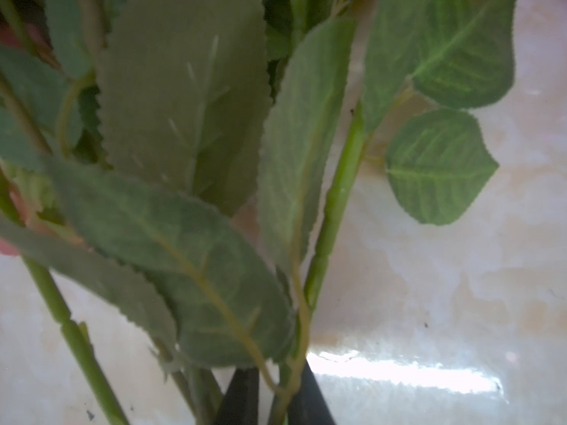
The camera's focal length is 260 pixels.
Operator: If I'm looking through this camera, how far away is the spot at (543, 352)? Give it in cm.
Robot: 10.4 centimetres
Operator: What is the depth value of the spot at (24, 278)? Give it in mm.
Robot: 127 millimetres
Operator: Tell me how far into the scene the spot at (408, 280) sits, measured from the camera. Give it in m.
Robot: 0.106 metres
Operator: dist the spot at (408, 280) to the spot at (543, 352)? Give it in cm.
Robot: 5.5 centimetres
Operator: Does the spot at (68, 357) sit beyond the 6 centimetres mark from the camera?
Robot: Yes
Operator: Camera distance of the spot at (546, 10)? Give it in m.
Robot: 0.092 metres
